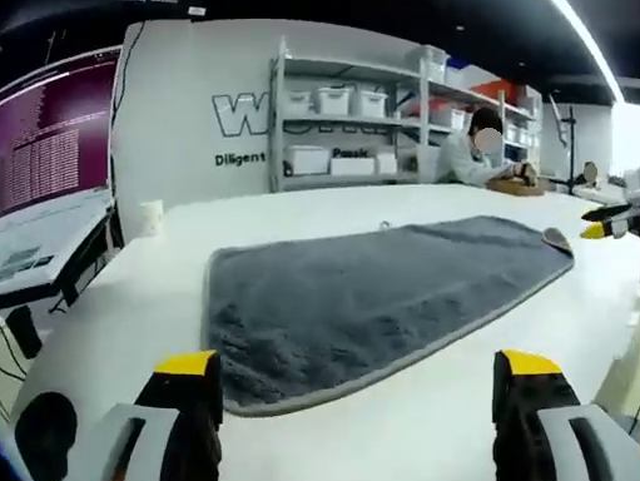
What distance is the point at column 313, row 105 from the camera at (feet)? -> 7.5 ft
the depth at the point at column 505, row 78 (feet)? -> 11.0 ft
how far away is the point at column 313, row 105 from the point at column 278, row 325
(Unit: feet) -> 8.0 ft
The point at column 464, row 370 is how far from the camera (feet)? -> 0.6 ft
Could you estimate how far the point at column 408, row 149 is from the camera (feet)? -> 9.7 ft
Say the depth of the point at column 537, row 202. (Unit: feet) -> 3.0 ft
